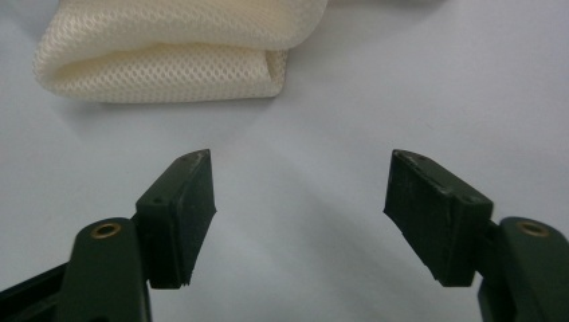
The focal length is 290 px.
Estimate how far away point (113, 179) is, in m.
0.165
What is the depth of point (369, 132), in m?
0.165
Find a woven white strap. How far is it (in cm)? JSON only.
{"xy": [129, 50], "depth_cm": 16.4}
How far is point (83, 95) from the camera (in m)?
0.172
